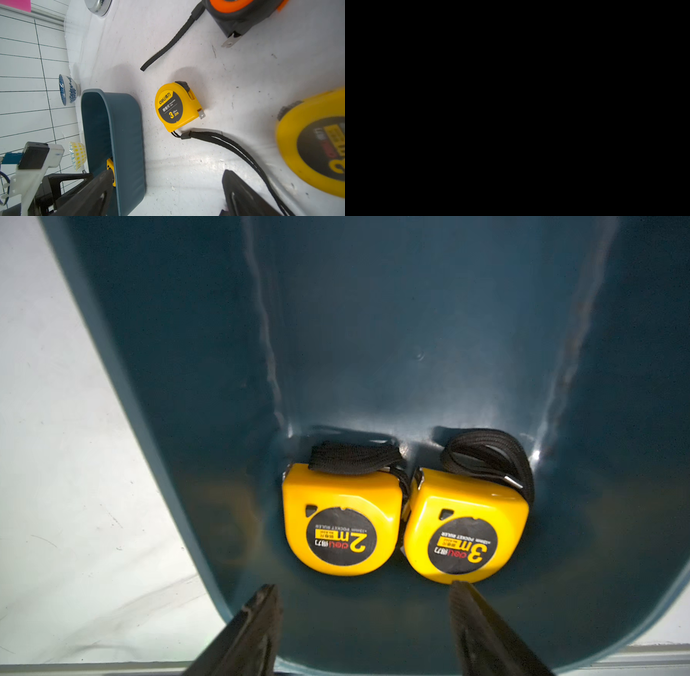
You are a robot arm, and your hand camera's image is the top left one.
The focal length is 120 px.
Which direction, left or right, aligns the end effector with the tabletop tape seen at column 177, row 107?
I'm going with right.
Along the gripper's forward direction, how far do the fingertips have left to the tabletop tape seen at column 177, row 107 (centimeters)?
Looks like 6.6 cm.
